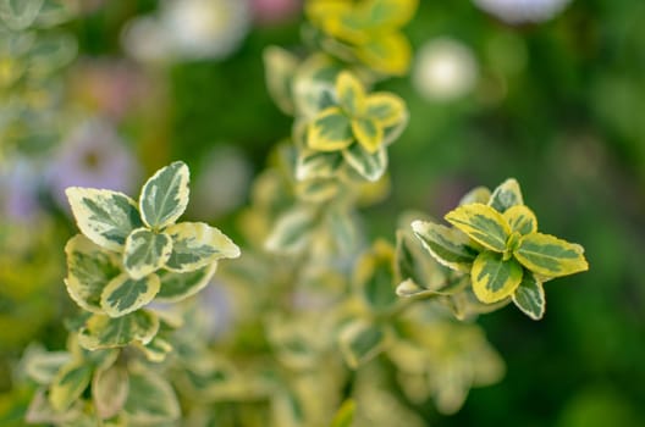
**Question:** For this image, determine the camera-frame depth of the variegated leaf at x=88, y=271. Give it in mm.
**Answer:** 350 millimetres

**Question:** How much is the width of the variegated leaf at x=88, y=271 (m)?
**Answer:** 0.013 metres

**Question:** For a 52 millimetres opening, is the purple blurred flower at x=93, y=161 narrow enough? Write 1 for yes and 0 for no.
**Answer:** 1

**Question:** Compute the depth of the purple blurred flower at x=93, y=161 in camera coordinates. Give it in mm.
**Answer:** 595 millimetres

